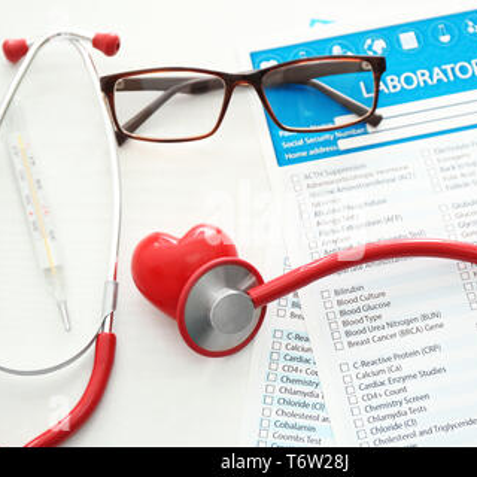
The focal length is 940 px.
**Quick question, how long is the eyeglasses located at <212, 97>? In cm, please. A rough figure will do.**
Roughly 14 centimeters.

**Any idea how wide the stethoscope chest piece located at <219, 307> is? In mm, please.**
Roughly 46 millimeters.

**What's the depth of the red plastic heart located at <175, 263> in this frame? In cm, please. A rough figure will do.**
Roughly 44 centimeters.

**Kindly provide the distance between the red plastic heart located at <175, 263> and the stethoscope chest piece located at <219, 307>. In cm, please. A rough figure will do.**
Roughly 3 centimeters.

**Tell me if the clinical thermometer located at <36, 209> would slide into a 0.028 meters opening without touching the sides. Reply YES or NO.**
YES.

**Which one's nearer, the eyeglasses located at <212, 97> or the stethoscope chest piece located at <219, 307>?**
The stethoscope chest piece.

